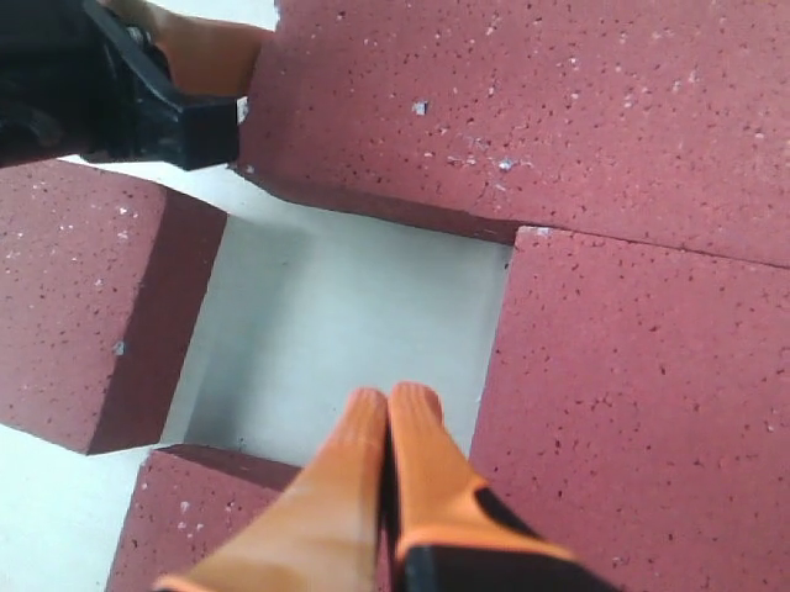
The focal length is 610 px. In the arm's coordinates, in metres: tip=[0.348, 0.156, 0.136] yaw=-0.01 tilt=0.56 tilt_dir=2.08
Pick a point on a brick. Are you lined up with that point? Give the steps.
Brick: at (108, 253)
Where the gripper would land: (473, 394)
Gap right in the picture: about -0.163 m
Gap up in the picture: about 0.056 m
Picture right, in the arm's axes = (cos(yaw), sin(yaw)) = (cos(-0.01), sin(-0.01)) = (1.000, -0.010)
Picture up, in the arm's axes = (-sin(yaw), cos(yaw)) = (0.010, 1.000)
Move = gap right * picture right + gap up * picture up = -0.163 * (1.000, -0.010) + 0.056 * (0.010, 1.000) = (-0.162, 0.058) m
Goal = tip + move = (0.348, 0.156) + (-0.162, 0.058) = (0.186, 0.214) m
Distance to move = sqrt((-0.162)^2 + 0.058^2) = 0.172 m
Lined up (within 0.02 m)? 0.172 >= 0.02, so no
